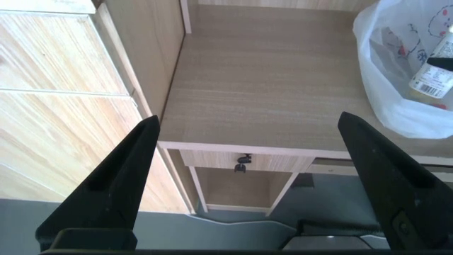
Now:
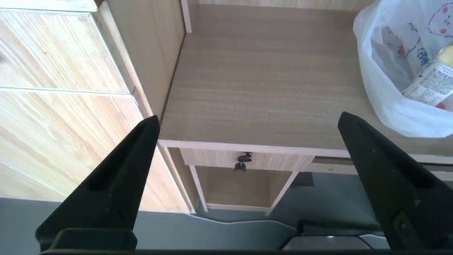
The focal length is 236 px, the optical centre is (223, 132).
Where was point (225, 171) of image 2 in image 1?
[225, 172]
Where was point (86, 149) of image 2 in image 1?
[86, 150]
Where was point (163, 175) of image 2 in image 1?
[162, 176]
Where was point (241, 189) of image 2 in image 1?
[241, 190]
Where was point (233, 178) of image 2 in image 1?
[233, 179]
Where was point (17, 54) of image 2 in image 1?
[15, 56]
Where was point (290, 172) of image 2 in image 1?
[290, 173]
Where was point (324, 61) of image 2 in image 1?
[324, 62]
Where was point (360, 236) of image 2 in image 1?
[360, 237]
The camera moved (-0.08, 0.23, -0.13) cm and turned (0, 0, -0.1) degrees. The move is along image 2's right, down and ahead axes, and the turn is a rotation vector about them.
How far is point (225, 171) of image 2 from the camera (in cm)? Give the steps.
In image 1: (225, 172)
Lens distortion: small
Without the rotation = (225, 172) rotated by (0, 0, 0.1) degrees = (225, 172)
Shift in y = 172 - 171 = 1 px, too small to triangulate
Estimated depth: about 101.6 cm
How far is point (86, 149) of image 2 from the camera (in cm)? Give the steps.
In image 1: (86, 150)
Lens distortion: small
Without the rotation = (86, 150) rotated by (0, 0, 0.1) degrees = (86, 150)
Shift in y = 150 - 149 = 1 px, too small to triangulate
Estimated depth: about 51.0 cm
